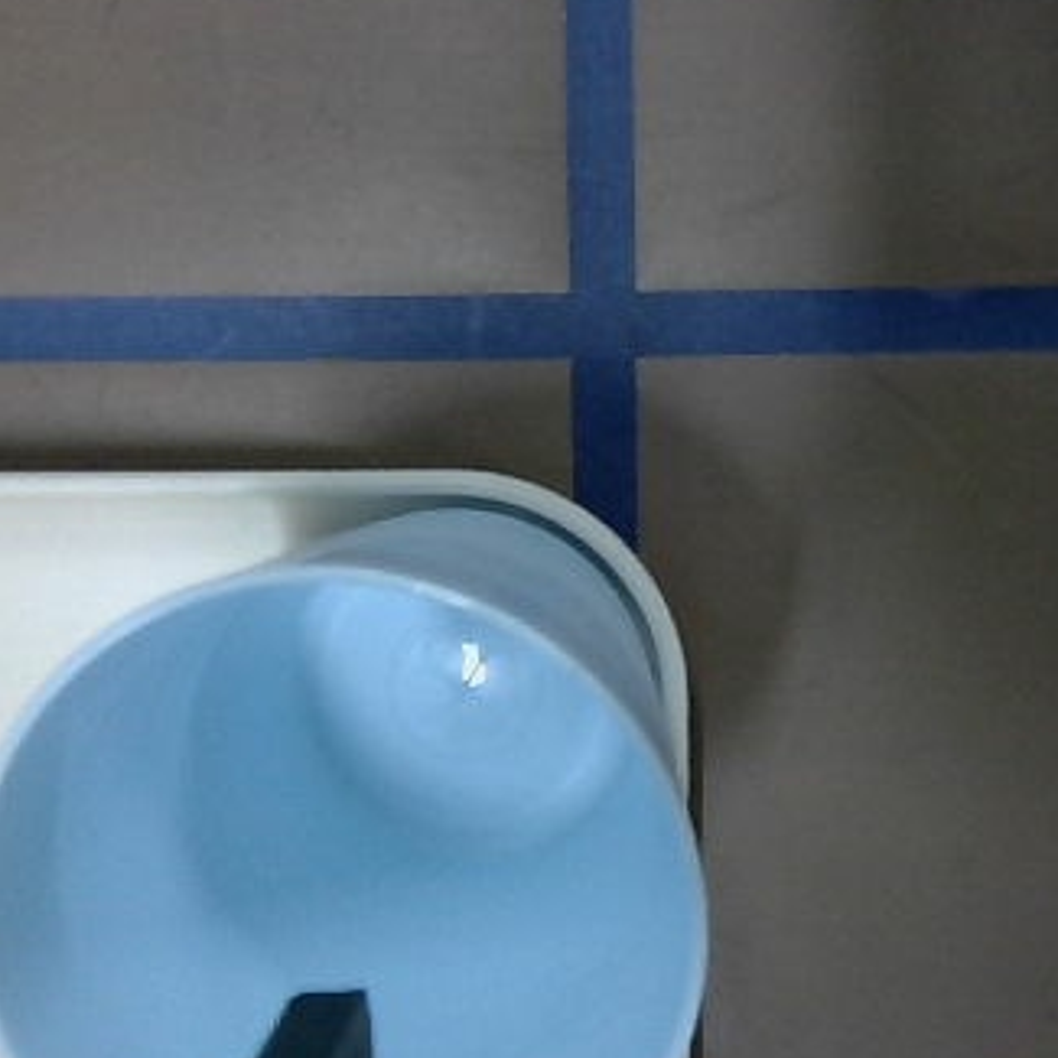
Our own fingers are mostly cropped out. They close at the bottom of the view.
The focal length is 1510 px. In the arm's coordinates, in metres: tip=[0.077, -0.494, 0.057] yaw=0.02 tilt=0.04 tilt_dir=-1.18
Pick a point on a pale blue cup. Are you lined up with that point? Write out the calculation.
Pale blue cup: pixel (366, 763)
Where the gripper would land: (805, 760)
Offset right in the image ≈ -0.069 m
Offset up in the image ≈ 0.002 m
Image right, in the arm's axes = (cos(yaw), sin(yaw)) = (cos(0.02), sin(0.02)) = (1.000, 0.020)
Image up, in the arm's axes = (-sin(yaw), cos(yaw)) = (-0.020, 1.000)
Move = offset right × image right + offset up × image up = -0.069 × (1.000, 0.020) + 0.002 × (-0.020, 1.000) = (-0.069, 0.001) m
Target = tip + move = (0.077, -0.494) + (-0.069, 0.001) = (0.008, -0.493) m
Distance to move = √((-0.069)² + 0.001²) = 0.069 m
Lined up (within 0.02 m)? 0.069 ≥ 0.02, so no
